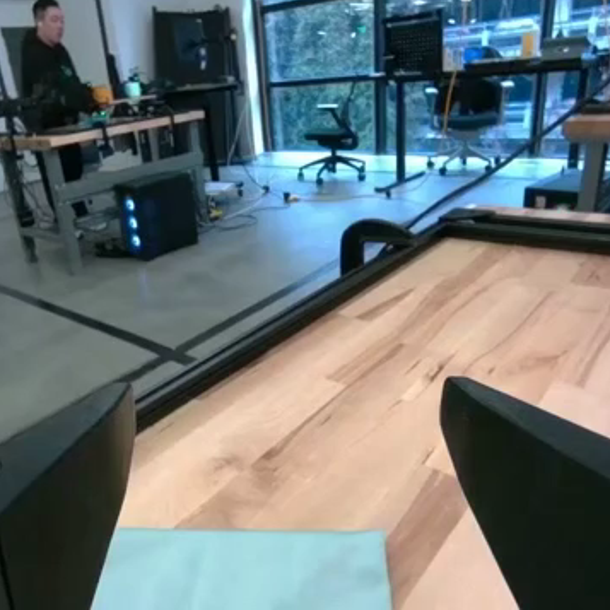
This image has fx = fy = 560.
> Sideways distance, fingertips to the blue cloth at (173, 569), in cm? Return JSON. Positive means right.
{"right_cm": -4.4}
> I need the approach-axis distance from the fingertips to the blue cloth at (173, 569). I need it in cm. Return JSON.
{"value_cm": 13.6}
